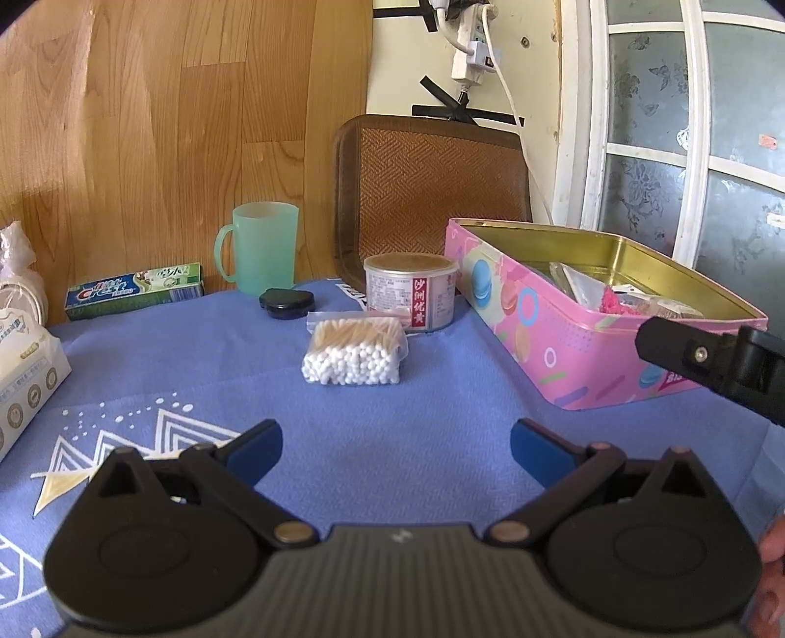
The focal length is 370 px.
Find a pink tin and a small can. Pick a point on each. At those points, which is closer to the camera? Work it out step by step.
Pink tin: at (564, 334), depth ~ 21.4 cm
Small can: at (411, 291), depth ~ 30.3 cm
Compare the depths: 21.4 < 30.3
Closer: pink tin
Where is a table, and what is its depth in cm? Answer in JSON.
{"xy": [432, 393], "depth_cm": 23.7}
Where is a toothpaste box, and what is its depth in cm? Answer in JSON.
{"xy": [135, 291], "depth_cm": 35.8}
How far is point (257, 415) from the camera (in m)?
0.21
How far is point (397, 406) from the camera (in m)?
0.22
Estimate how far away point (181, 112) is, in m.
0.34
